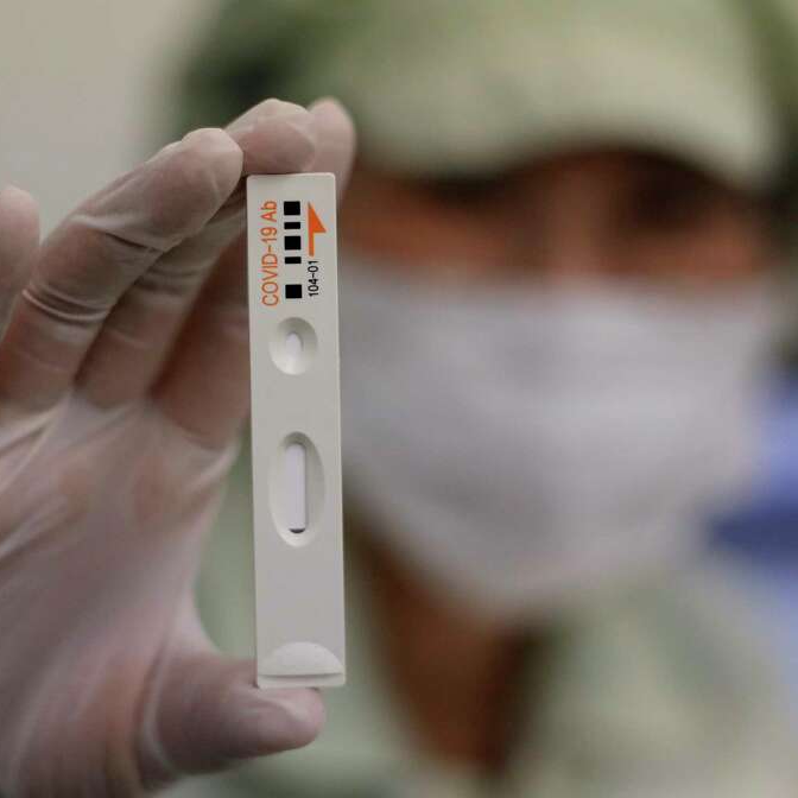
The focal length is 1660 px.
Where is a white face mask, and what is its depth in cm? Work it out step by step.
Pixel: (544, 429)
Opposite edges: (344, 443), (758, 411)
Size in the image = √((758 − 344)² + (443 − 411)²) = 415 px
Actual size ≈ 13.0 cm
Distance = focal length × actual size ÷ size in the image = 1660 × 13.0 ÷ 415 = 52.0 cm
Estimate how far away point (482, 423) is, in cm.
51.7
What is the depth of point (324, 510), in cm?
34.0
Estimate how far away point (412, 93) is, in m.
0.488
